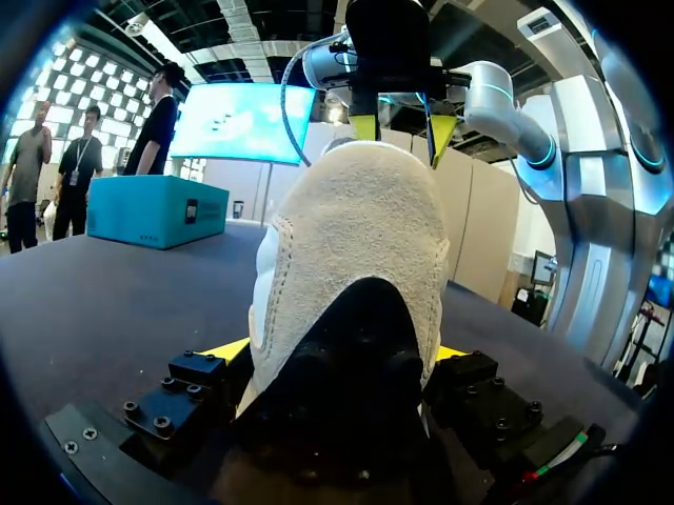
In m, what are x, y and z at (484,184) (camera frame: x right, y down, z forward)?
(1.740, -0.849, 2.068)

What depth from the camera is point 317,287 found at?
69 mm

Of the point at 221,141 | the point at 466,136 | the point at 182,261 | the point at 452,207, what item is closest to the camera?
the point at 182,261

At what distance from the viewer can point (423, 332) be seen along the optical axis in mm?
70

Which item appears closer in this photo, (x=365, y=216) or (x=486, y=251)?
(x=365, y=216)

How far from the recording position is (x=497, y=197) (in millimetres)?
2084

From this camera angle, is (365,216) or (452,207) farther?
(452,207)

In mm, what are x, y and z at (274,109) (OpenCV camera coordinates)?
(-441, -1069, 1313)

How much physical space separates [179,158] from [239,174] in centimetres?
90.9

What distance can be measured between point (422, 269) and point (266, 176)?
7.739 feet

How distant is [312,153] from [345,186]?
7.694ft

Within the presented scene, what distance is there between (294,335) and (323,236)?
3.3cm

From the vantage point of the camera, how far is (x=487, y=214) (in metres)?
2.134

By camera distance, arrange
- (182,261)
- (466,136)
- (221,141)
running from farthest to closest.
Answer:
(466,136), (221,141), (182,261)

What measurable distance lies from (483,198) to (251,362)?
9.092 ft

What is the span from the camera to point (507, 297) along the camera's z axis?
2.164 m

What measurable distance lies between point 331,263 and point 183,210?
452 millimetres

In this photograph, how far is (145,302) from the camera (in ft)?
0.495

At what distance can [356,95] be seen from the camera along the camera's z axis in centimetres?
16.1

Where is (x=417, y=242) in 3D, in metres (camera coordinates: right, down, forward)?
(0.028, -0.005, 0.073)

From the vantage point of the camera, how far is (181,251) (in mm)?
345

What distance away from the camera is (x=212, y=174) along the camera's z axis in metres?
2.127
